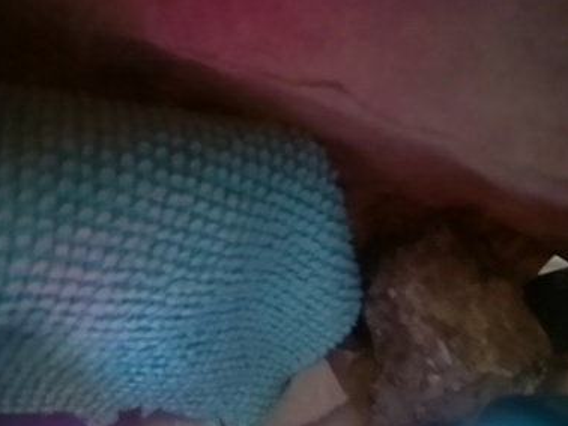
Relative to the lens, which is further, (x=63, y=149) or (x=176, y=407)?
(x=176, y=407)

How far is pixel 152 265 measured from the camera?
0.060 meters

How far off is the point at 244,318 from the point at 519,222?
45 millimetres

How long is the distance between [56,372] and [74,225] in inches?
0.86

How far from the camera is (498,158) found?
0.069 metres

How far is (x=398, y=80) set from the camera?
0.066m

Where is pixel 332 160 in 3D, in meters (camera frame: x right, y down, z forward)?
(0.007, -0.008, 0.075)

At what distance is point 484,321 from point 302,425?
37mm

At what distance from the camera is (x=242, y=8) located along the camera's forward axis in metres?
0.062

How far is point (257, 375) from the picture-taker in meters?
0.081

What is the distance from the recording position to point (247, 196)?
66 mm

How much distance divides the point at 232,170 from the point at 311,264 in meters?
0.020

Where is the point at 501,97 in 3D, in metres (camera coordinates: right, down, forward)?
(0.028, -0.015, 0.065)

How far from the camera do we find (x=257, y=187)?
0.066m

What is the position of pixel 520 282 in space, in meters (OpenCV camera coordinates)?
(0.039, 0.011, 0.081)

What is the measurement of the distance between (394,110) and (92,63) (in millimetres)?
42

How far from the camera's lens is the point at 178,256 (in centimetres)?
6.2

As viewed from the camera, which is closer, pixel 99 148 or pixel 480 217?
pixel 99 148

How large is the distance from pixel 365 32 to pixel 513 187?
31mm

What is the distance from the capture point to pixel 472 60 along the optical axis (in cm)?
6.3
